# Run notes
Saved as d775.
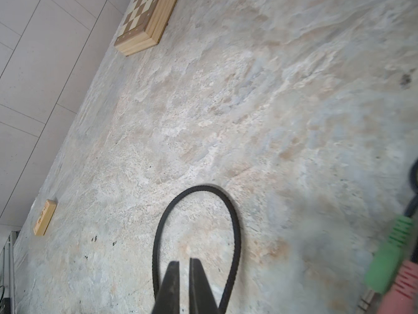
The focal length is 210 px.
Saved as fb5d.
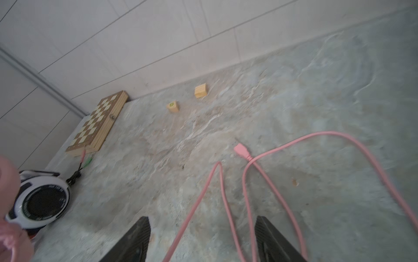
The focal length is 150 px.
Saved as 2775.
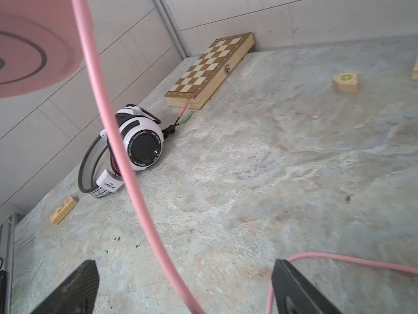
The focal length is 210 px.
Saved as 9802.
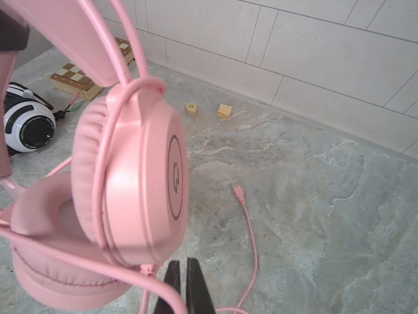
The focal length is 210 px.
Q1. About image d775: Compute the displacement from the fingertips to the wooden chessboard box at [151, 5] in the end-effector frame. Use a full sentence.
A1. To land the fingertips on the wooden chessboard box at [151, 5], translate the gripper 0.05 meters to the left, 0.13 meters up and 0.36 meters forward.

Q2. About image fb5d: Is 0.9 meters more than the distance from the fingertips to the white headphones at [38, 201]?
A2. yes

